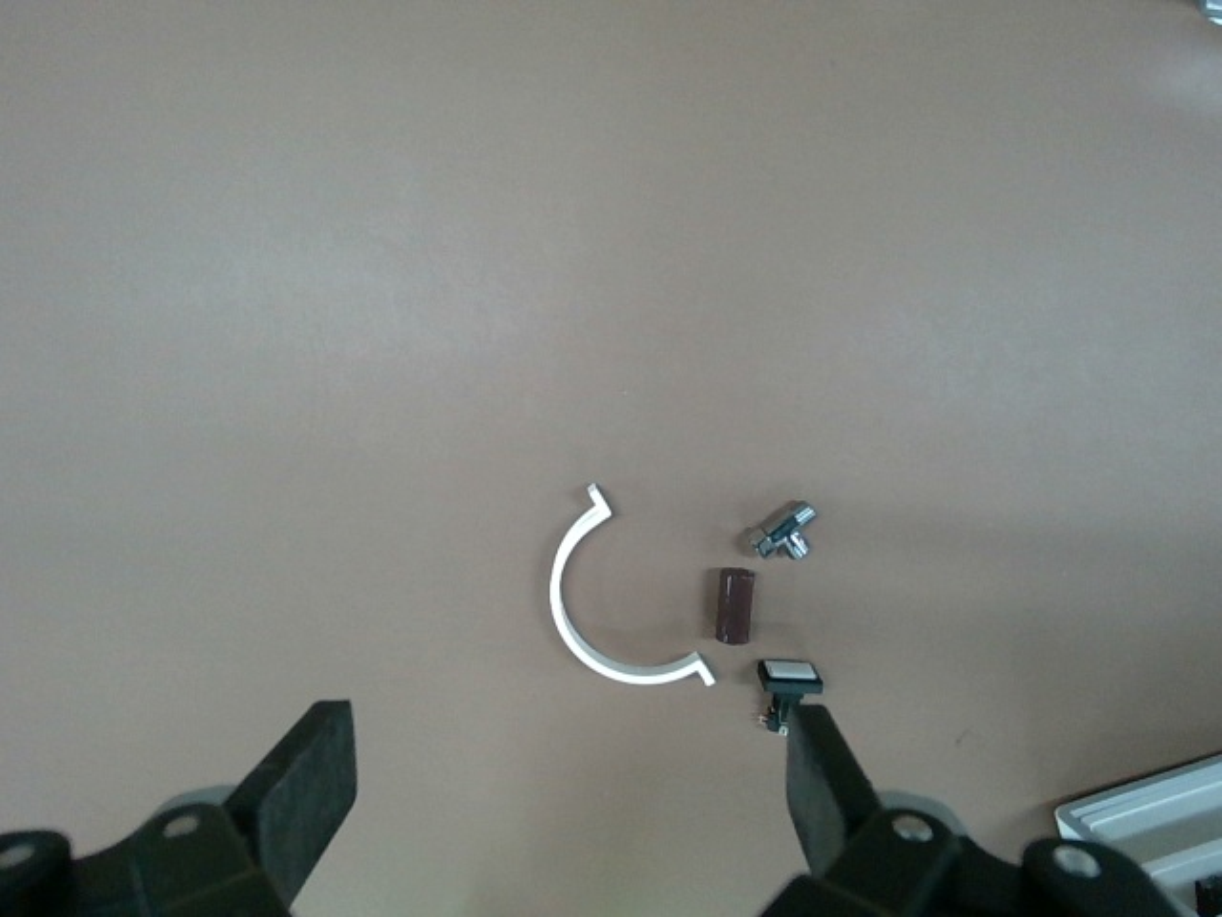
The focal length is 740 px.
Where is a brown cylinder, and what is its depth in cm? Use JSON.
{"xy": [736, 583], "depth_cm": 62.7}
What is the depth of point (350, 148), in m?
0.596
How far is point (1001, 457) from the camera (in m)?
0.648
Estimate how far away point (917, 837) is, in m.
0.103
